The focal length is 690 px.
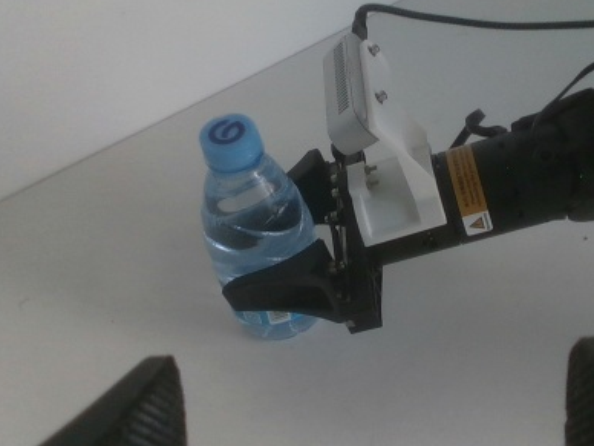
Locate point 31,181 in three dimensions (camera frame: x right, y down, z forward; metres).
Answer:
(-0.224, -0.035, 0.618)

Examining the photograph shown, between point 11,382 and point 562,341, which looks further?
point 11,382

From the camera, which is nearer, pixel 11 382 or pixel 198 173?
pixel 11 382

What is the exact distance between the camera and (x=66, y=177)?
2.041ft

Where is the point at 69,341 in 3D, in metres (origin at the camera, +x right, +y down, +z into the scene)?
(-0.157, 0.082, 0.501)

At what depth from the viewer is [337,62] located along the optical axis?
0.34 metres

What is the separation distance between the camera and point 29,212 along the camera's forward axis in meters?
0.60

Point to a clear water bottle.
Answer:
[241, 206]

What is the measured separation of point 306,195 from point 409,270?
0.11 metres

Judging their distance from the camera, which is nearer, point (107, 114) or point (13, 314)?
point (13, 314)

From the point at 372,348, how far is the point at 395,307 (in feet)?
0.12

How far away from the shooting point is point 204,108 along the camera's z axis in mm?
653

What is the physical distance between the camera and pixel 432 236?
0.37 meters

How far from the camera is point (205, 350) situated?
1.554 ft

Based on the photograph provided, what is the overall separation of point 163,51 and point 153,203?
5.16 inches

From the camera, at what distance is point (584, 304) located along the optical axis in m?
0.44

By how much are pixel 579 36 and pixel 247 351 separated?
42.2 cm

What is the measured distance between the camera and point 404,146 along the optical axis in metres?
0.32
